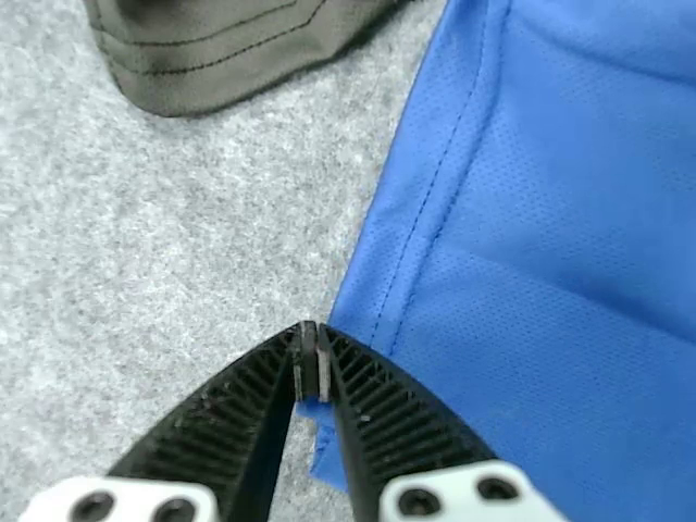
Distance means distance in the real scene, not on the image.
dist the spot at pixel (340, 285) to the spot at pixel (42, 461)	9.9cm.
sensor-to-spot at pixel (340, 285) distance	12.9cm.
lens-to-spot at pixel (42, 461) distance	14.0cm.
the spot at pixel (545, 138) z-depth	12.3cm.
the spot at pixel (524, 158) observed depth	12.4cm.
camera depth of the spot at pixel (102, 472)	13.9cm.
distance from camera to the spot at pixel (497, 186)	12.4cm.
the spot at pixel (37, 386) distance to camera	13.9cm.
